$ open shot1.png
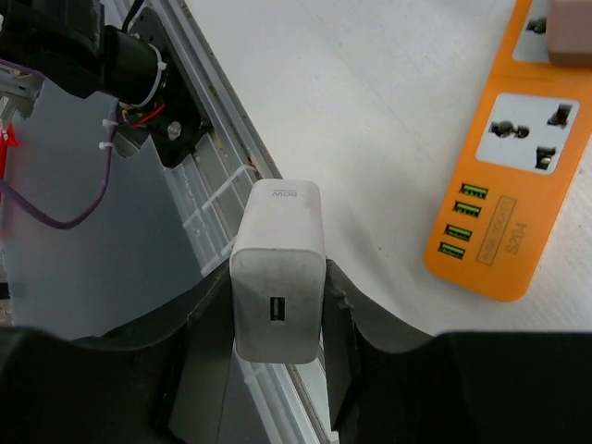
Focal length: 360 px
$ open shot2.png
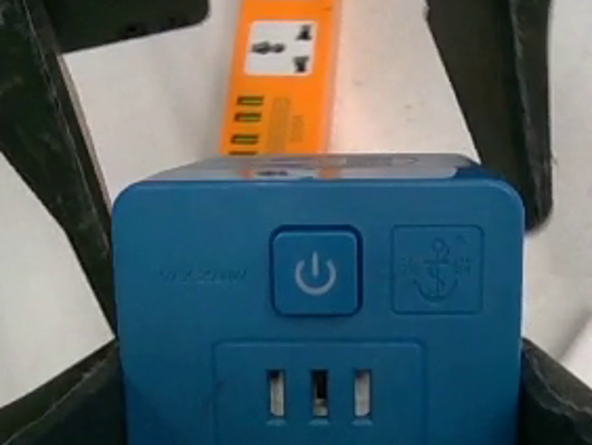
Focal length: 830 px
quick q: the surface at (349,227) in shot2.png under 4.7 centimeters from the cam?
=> no
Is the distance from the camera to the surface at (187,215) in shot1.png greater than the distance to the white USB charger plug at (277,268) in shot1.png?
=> yes
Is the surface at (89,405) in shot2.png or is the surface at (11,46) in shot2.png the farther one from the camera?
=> the surface at (11,46) in shot2.png
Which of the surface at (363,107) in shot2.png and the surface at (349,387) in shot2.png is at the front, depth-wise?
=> the surface at (349,387) in shot2.png
